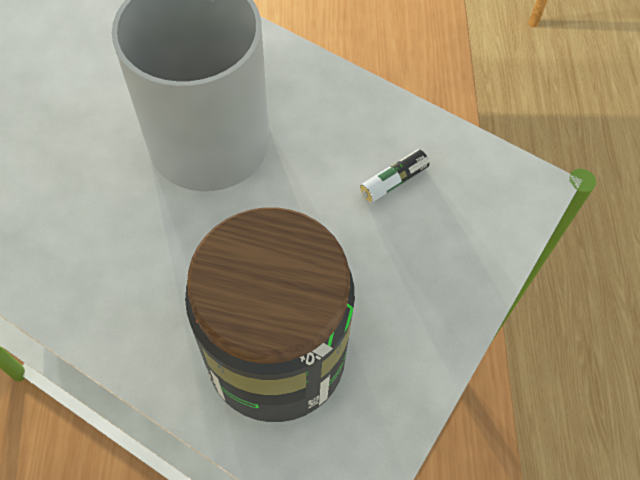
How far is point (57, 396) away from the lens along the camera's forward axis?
913 mm

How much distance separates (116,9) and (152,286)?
0.24 meters

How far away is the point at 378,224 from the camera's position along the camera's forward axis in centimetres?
50.1

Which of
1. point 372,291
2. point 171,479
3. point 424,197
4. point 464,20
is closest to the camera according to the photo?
point 372,291

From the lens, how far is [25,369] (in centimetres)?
92.8

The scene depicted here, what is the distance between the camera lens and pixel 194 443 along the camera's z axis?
43.2cm

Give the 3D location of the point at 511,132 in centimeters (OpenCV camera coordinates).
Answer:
(47.9, -26.9, 186.9)

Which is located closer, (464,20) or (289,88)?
(289,88)

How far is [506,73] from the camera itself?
6.416 ft

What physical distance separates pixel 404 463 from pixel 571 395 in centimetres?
124.6

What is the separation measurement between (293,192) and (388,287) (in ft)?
0.31

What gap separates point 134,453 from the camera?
0.88m

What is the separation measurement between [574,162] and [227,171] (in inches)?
59.44

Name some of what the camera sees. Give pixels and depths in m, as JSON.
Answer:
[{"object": "battery", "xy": [394, 175], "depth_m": 0.502}]

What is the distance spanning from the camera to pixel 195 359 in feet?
1.49

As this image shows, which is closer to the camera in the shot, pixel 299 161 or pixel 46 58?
pixel 299 161

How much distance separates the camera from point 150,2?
0.45 metres

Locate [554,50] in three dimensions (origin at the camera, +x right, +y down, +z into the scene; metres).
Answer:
(0.626, -0.506, 1.995)
